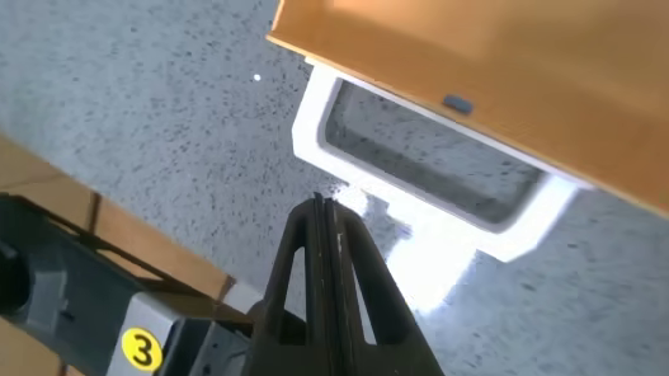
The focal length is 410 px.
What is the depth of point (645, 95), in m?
0.202
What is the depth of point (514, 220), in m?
0.214
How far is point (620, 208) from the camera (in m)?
0.221
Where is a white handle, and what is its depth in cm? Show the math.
Location: (505, 239)
Opposite edges: (301, 103), (552, 226)
Size in the image = √((552 - 301)² + (226 - 103)²) = 280 px
Real size ≈ 14.6 cm
Distance = focal length × real size / size in the image = 410 × 14.6 / 280 = 21.4 cm
